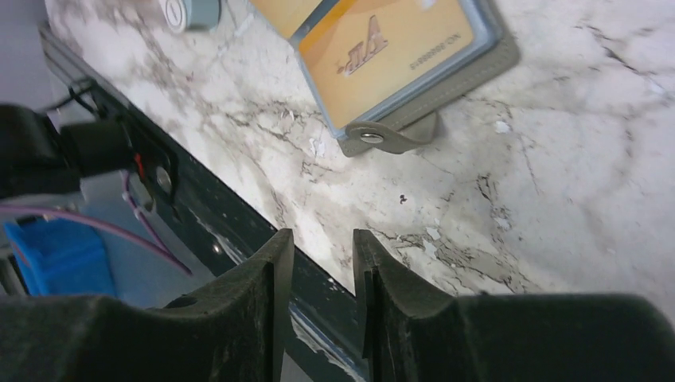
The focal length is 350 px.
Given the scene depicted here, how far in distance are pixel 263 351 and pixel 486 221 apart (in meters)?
0.123

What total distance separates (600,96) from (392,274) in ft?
0.348

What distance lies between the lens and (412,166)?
186 mm

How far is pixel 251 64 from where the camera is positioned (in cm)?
24.2

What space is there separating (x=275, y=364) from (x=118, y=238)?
1.994 feet

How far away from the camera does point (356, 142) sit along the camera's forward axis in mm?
198

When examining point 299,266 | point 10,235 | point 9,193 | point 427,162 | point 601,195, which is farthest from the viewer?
point 10,235

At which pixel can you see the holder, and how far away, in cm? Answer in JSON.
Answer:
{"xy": [470, 76], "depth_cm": 14.8}

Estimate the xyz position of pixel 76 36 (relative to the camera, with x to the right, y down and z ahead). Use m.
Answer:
(-0.340, -0.203, 0.441)

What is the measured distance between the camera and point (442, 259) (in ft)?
0.629

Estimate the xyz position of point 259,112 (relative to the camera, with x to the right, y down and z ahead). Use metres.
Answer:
(-0.060, -0.060, 0.254)

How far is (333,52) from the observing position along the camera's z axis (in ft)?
0.587

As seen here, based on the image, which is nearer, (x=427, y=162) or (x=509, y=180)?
(x=509, y=180)

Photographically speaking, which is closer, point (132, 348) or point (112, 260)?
point (132, 348)

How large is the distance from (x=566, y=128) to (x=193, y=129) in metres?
0.295

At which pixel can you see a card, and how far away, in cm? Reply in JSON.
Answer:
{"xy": [390, 48], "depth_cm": 15.9}

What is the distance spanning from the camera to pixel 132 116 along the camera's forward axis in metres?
0.400

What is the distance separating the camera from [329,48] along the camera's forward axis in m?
0.180

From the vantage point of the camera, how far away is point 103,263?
67.5 cm
